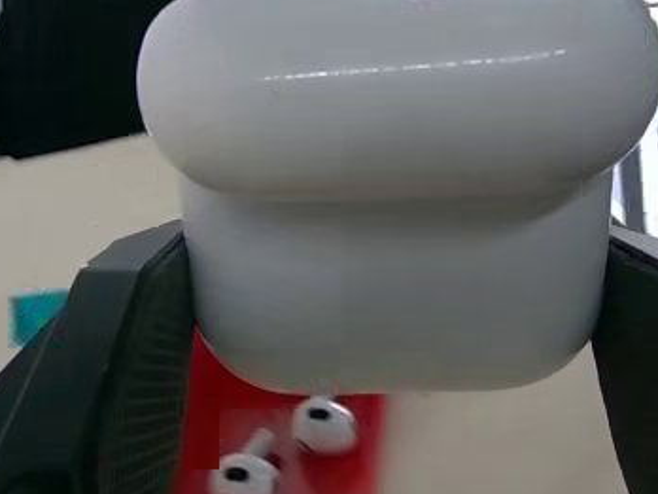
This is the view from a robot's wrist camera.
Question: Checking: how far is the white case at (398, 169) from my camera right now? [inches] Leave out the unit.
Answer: 2.9

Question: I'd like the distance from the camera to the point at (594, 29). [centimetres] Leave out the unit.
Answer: 7.1

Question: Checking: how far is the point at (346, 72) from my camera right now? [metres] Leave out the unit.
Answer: 0.073

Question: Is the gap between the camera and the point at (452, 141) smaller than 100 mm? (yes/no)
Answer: Yes

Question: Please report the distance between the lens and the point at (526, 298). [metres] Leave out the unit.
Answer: 0.084

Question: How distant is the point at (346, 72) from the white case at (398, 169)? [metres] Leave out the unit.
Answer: 0.011

